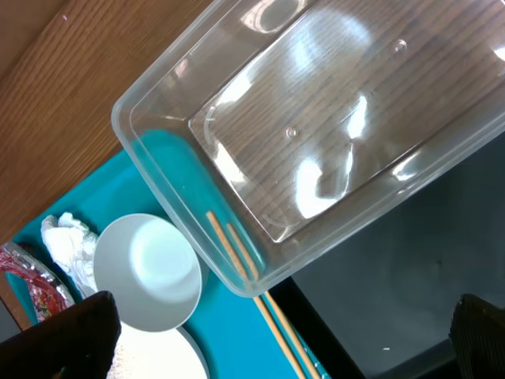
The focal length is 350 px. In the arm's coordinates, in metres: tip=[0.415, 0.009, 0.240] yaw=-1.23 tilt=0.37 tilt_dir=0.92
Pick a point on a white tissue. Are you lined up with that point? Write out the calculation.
White tissue: at (69, 239)
Spot straight below the gripper: (339, 190)
Error right in the image ~ -0.292 m
Error up in the image ~ -0.062 m
Image right, in the arm's axes = (cos(yaw), sin(yaw)) = (cos(-1.23), sin(-1.23)) = (0.334, -0.942)
Image up, in the arm's axes = (-sin(yaw), cos(yaw)) = (0.942, 0.334)
Move = error right * image right + error up * image up = -0.292 * (0.334, -0.942) + (-0.062) * (0.942, 0.334) = (-0.156, 0.254) m
Target = tip + move = (0.415, 0.009) + (-0.156, 0.254) = (0.259, 0.263) m
Length of the move = sqrt((-0.156)**2 + 0.254**2) = 0.298 m
Lined up (within 0.02 m)? 0.298 >= 0.02, so no
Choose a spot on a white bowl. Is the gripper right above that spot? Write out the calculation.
White bowl: at (146, 265)
Spot straight below the gripper: (339, 190)
Error right in the image ~ -0.208 m
Error up in the image ~ -0.091 m
Image right, in the arm's axes = (cos(yaw), sin(yaw)) = (cos(-1.23), sin(-1.23)) = (0.334, -0.942)
Image up, in the arm's axes = (-sin(yaw), cos(yaw)) = (0.942, 0.334)
Move = error right * image right + error up * image up = -0.208 * (0.334, -0.942) + (-0.091) * (0.942, 0.334) = (-0.155, 0.166) m
Target = tip + move = (0.415, 0.009) + (-0.155, 0.166) = (0.260, 0.175) m
Length of the move = sqrt((-0.155)**2 + 0.166**2) = 0.227 m
Lined up (within 0.02 m)? 0.227 >= 0.02, so no
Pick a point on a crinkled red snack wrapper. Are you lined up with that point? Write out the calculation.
Crinkled red snack wrapper: at (12, 260)
Spot straight below the gripper: (339, 190)
Error right in the image ~ -0.362 m
Error up in the image ~ -0.087 m
Image right, in the arm's axes = (cos(yaw), sin(yaw)) = (cos(-1.23), sin(-1.23)) = (0.334, -0.942)
Image up, in the arm's axes = (-sin(yaw), cos(yaw)) = (0.942, 0.334)
Move = error right * image right + error up * image up = -0.362 * (0.334, -0.942) + (-0.087) * (0.942, 0.334) = (-0.203, 0.312) m
Target = tip + move = (0.415, 0.009) + (-0.203, 0.312) = (0.212, 0.321) m
Length of the move = sqrt((-0.203)**2 + 0.312**2) = 0.372 m
Lined up (within 0.02 m)? 0.372 >= 0.02, so no
